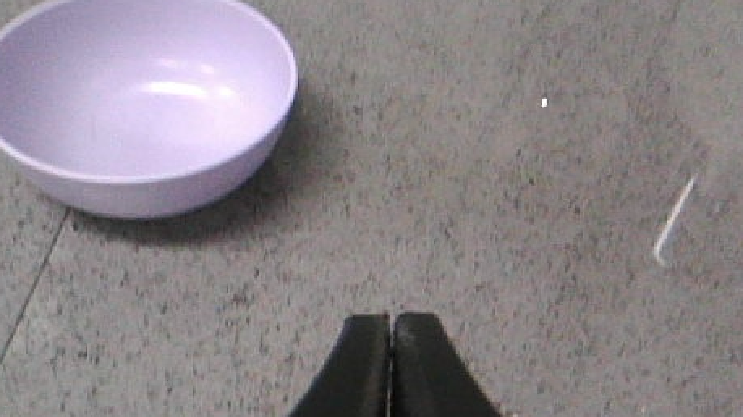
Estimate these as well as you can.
How far is the fingertip position from the bowl, in m?

0.318 m

